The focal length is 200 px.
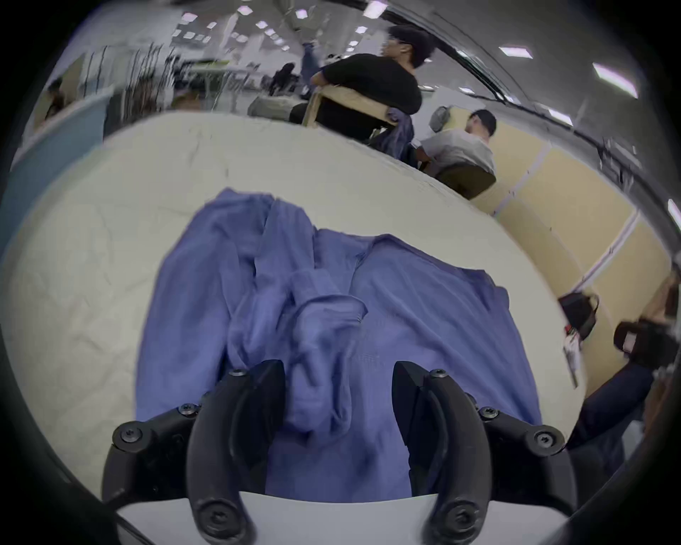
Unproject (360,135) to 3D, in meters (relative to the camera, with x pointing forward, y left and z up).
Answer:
(1.000, -0.115, 0.807)

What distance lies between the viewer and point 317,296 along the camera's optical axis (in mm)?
161

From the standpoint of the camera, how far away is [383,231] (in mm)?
312

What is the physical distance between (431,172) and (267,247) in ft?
4.290

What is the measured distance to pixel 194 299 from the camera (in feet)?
0.412

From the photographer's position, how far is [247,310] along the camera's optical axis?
13.6 cm

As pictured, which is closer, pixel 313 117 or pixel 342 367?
pixel 342 367

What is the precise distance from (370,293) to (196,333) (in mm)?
166

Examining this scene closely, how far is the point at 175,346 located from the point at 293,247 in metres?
0.139

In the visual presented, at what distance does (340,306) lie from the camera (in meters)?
0.164

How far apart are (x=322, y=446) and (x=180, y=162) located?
1.455ft

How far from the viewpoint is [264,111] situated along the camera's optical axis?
4.243 feet

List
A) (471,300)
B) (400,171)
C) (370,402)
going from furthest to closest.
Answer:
(400,171), (471,300), (370,402)

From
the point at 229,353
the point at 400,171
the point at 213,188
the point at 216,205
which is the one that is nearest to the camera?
the point at 229,353

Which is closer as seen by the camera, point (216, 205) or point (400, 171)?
point (216, 205)

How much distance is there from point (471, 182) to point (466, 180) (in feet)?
0.153

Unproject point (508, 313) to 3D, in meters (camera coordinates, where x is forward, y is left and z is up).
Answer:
(0.314, -0.342, -0.080)

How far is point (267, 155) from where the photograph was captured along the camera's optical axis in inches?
14.16

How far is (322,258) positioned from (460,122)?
10.107 ft

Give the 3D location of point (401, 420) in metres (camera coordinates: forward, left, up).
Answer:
(0.085, -0.032, -0.077)

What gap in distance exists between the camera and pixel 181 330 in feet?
0.361

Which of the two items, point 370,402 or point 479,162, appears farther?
point 479,162

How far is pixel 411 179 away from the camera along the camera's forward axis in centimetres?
63.3
